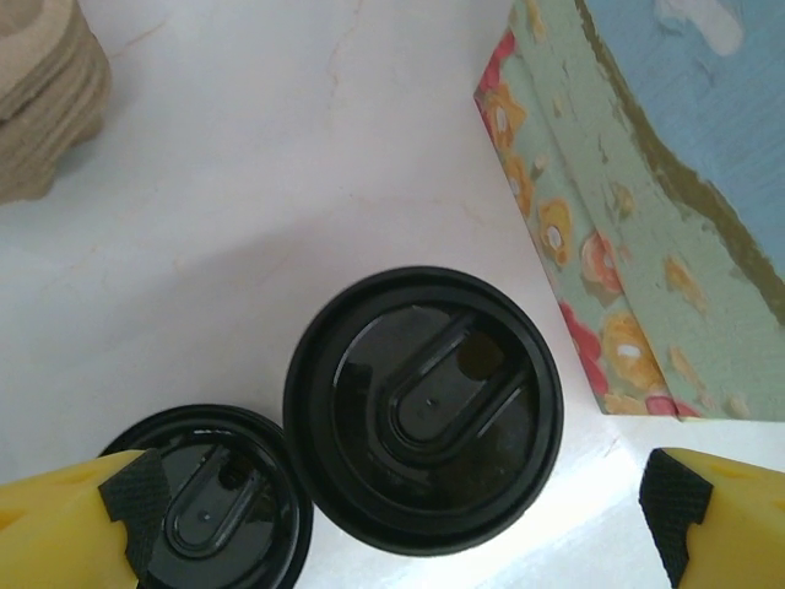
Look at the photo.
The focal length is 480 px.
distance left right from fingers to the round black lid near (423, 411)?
7 millimetres to the right.
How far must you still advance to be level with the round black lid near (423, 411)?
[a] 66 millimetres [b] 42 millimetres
b
